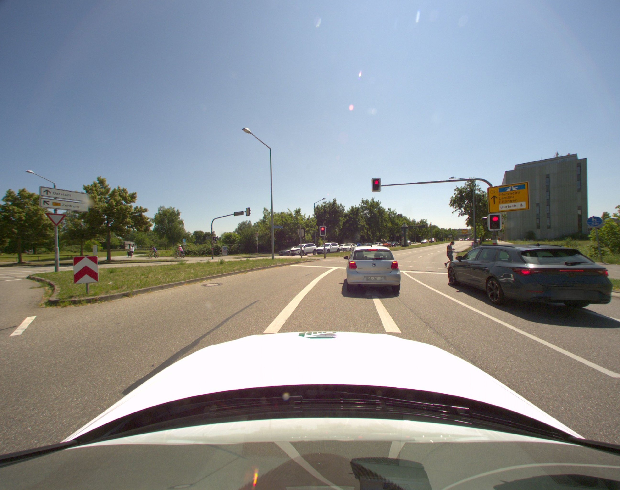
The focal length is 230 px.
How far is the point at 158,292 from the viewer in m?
7.97

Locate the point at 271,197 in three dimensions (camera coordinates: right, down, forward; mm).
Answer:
(-3589, -3833, 19636)

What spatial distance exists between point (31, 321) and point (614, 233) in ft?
85.6

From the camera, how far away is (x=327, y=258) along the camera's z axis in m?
23.8

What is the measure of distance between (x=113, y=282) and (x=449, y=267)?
494 inches

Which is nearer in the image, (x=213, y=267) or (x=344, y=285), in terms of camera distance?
(x=344, y=285)

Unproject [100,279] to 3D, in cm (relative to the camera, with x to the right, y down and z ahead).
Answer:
(-644, 107, 699)

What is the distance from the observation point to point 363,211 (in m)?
63.9

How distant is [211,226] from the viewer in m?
30.8

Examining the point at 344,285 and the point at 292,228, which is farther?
the point at 292,228

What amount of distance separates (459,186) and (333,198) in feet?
76.4

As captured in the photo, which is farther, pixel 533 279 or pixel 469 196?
pixel 469 196

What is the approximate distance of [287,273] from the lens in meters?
12.5

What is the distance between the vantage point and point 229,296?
23.1 feet

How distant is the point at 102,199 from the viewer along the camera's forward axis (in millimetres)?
28139

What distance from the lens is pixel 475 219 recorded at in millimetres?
30447

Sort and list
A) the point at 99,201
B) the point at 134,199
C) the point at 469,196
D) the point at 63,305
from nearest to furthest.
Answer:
the point at 63,305
the point at 99,201
the point at 134,199
the point at 469,196

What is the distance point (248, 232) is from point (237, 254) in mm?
4188

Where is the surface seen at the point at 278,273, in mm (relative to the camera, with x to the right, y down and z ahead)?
(-1852, 1554, 12112)

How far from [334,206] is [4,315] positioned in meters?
45.8

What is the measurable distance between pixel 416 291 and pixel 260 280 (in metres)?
6.16

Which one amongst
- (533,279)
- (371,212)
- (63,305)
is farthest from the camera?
(371,212)

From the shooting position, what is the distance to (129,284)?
8422 mm
